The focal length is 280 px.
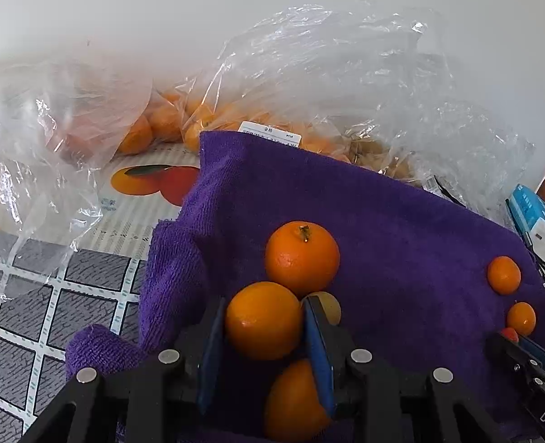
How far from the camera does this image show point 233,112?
24.5cm

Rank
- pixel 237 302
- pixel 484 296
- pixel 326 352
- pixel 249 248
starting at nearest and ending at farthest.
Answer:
pixel 326 352
pixel 237 302
pixel 249 248
pixel 484 296

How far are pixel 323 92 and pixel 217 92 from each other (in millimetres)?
108

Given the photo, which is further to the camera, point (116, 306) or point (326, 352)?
point (116, 306)

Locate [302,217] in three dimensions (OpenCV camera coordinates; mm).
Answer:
(22, -3, 204)

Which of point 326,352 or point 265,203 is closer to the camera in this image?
point 326,352

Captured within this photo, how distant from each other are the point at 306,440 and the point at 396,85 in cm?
33.0

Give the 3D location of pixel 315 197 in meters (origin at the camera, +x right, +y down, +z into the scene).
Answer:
(0.033, -0.018, 0.216)

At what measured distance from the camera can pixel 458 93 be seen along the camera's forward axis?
275 mm

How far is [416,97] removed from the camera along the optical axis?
0.893 feet

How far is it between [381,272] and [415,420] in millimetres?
132

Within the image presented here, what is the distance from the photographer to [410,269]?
0.637ft

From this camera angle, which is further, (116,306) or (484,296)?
(484,296)

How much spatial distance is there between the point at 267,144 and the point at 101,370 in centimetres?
18.7

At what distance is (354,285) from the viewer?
6.73 inches

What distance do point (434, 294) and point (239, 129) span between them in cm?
21.3

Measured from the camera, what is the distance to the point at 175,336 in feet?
0.315

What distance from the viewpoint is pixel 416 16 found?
237 millimetres

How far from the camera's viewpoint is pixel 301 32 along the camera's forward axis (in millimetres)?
222

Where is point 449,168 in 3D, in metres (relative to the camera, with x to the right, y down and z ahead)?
(0.195, -0.060, 0.258)

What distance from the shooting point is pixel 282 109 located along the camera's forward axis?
260 mm

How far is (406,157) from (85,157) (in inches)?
11.15

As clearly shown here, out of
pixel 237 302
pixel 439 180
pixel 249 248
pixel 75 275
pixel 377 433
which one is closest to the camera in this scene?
pixel 377 433
